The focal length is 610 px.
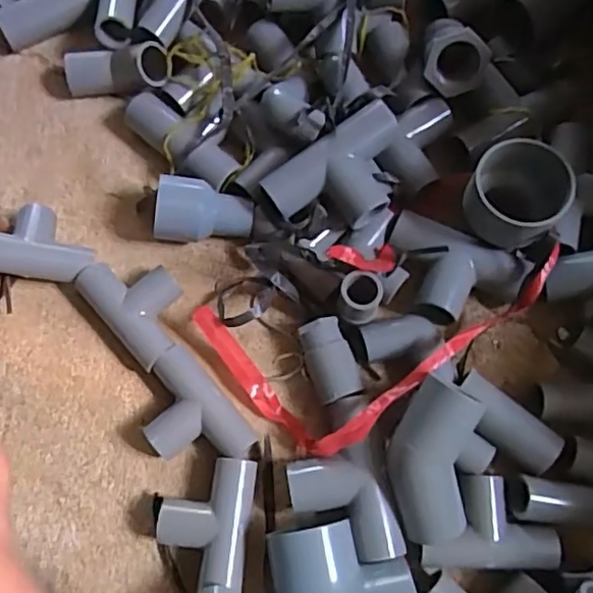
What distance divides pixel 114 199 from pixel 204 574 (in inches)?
11.34

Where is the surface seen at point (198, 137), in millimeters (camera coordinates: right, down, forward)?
(-74, -121, 465)

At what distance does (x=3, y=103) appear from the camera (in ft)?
1.709

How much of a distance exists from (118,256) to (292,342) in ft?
0.499

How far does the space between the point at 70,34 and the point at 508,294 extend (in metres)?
0.424

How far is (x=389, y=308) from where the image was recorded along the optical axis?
46.2 centimetres

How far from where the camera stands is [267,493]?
1.389ft

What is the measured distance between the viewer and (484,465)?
40.4cm

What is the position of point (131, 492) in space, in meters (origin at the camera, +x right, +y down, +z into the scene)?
(-0.114, 0.136, 0.425)

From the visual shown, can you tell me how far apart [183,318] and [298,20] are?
10.24 inches

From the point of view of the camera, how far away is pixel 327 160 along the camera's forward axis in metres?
0.434

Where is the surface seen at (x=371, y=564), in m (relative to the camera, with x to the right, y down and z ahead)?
(0.047, 0.167, 0.382)

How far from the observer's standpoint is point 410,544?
0.388m

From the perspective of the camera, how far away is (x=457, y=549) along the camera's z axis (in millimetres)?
385

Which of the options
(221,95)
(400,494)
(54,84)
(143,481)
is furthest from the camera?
(54,84)

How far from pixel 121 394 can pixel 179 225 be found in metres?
0.130

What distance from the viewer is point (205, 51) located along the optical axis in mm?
489

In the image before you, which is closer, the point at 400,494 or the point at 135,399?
the point at 400,494

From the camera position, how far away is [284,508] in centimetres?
42.1

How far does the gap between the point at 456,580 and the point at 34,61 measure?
52.9 centimetres

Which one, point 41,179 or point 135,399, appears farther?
point 41,179

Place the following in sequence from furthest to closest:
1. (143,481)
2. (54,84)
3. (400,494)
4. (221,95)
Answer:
(54,84)
(221,95)
(143,481)
(400,494)
